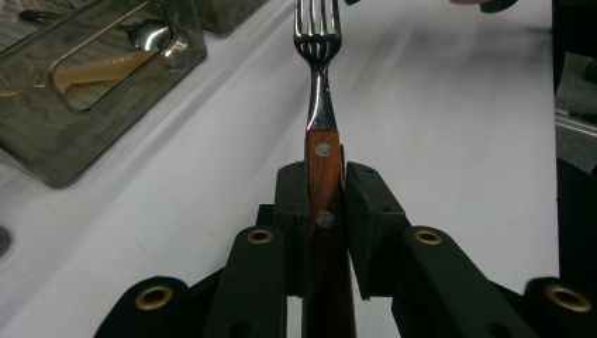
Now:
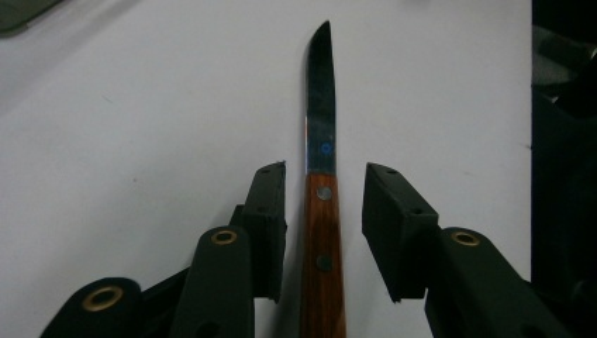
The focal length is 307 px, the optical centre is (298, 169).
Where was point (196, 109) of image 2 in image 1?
[219, 251]
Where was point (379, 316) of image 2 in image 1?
out of view
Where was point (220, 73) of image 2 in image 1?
[241, 209]
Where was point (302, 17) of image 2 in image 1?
hidden
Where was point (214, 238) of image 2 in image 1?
on the gripper
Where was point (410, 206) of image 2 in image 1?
on the gripper
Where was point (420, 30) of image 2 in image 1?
[434, 138]
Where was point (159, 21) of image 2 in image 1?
[188, 155]
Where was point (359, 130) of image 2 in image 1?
hidden
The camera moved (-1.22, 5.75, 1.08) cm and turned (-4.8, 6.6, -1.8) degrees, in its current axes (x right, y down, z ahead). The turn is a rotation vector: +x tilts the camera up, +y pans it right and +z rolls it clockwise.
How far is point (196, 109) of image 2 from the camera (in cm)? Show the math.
Same point in image 1: (219, 251)
Lens distortion: small
Corrected for the turn = (219, 251) rotated by (4.8, -6.6, 1.8) degrees = (180, 223)
Shift in y = 223 − 109 = 114 px
Pixels from centre = 223 − 169 = 54 px
Depth = (focal length × move down − pixels from centre × move ahead) ÷ shift = (307 × 5.75 − 54 × 1.08) ÷ 114 = (1765.25 − 58.32) ÷ 114 = 1706.93 ÷ 114 = 15.0 cm
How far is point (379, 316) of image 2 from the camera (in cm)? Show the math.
Same point in image 1: out of view, so can't triangulate
Depth ≈ 11.2 cm
